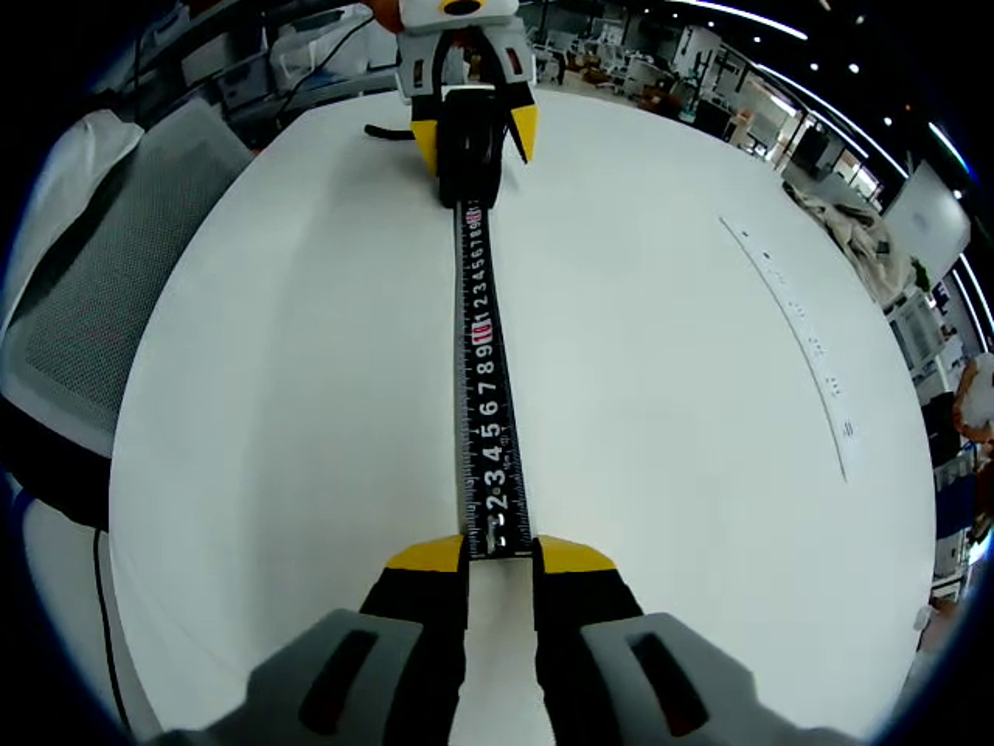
Is the tape measure at column 494, row 505 small enough across to fit a 4 centimetres opening? Yes or no?
=> yes
Distance of the tape measure at column 494, row 505 from the lens?
=> 12.2 centimetres
